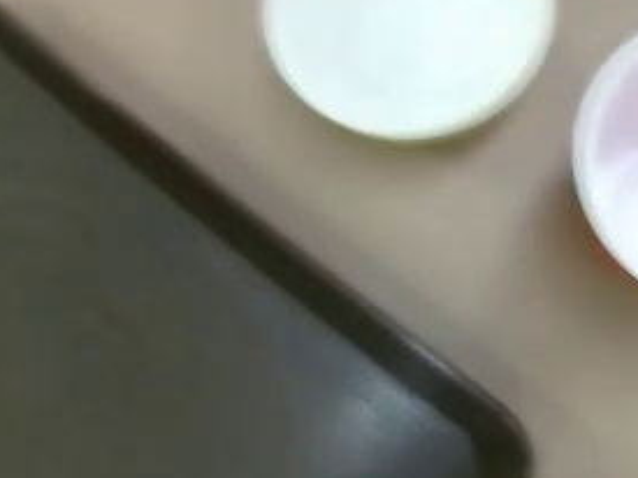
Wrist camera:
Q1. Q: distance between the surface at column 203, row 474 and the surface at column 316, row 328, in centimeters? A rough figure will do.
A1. approx. 8 cm

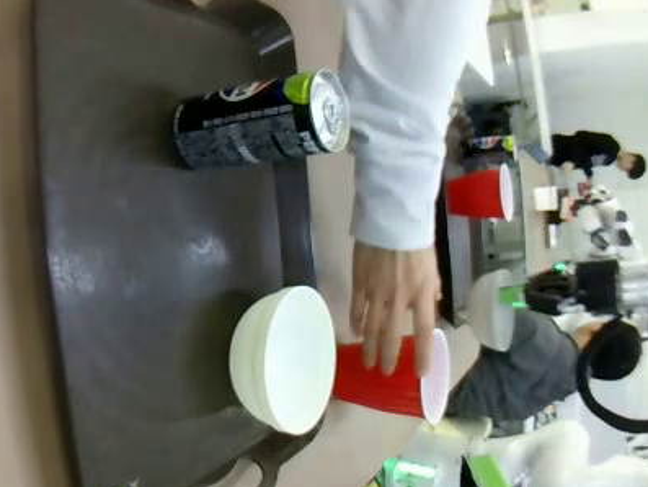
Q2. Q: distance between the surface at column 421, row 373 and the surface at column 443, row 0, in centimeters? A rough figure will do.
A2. approx. 31 cm

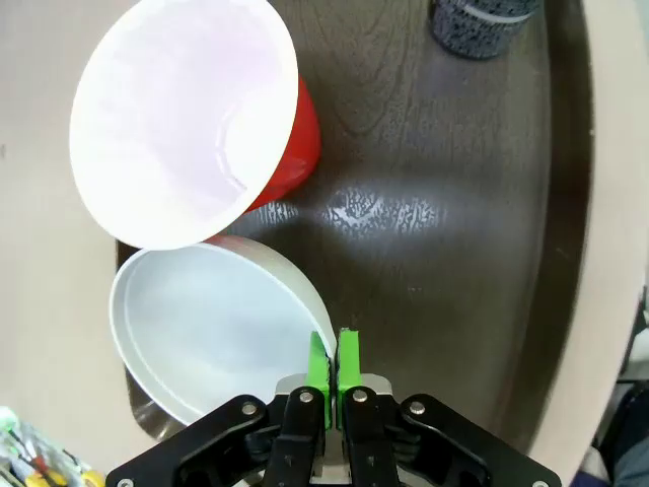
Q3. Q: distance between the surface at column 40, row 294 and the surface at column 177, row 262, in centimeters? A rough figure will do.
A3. approx. 26 cm

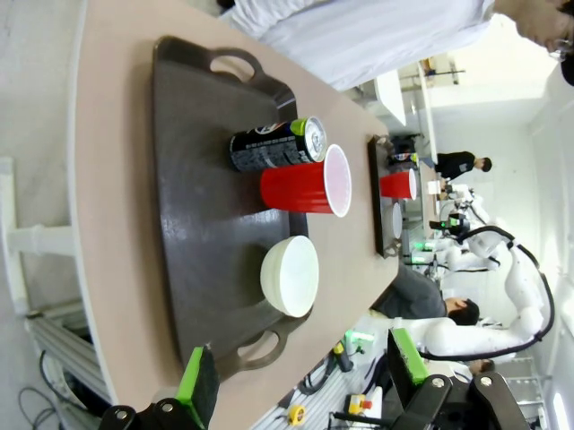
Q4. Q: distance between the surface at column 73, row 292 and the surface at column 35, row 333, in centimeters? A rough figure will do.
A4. approx. 23 cm

